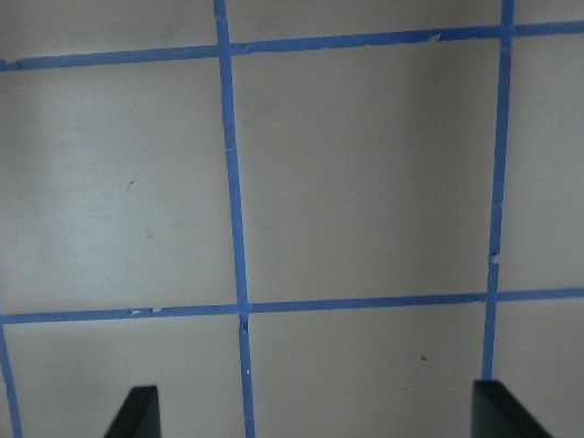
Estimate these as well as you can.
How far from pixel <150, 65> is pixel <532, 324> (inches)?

16.9

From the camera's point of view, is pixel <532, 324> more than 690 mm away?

no

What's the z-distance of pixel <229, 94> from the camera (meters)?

0.445

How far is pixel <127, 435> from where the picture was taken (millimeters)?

118

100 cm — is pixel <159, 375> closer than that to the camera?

yes

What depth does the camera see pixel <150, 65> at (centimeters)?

43.8

